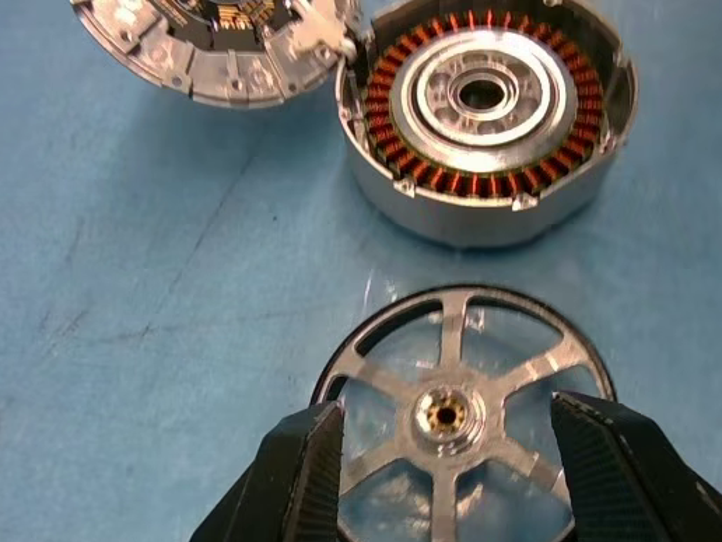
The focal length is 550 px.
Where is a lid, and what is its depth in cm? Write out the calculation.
Pixel: (224, 52)
Opposite edges: (112, 53), (354, 53)
Span in the image = 354 − 112 = 242 px
Actual span ≈ 7.1 cm
Distance from the camera = focal length × actual span ÷ span in the image = 550 × 7.1 ÷ 242 = 16.1 cm
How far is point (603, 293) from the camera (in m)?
0.177
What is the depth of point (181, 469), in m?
0.157
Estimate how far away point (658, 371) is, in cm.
16.3
